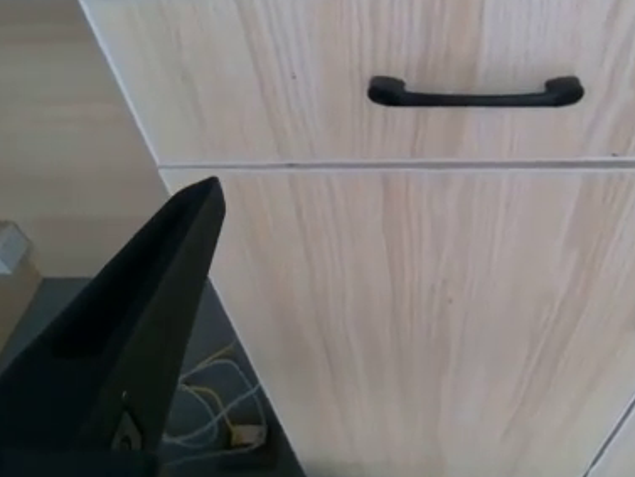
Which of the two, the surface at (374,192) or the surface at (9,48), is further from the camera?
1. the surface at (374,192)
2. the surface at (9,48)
2.
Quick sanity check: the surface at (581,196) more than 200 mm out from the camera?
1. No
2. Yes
2.
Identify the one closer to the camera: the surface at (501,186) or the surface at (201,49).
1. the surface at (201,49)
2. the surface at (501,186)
1.
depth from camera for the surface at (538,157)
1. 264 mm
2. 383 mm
2.
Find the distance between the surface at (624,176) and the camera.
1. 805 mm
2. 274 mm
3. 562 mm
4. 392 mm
4.
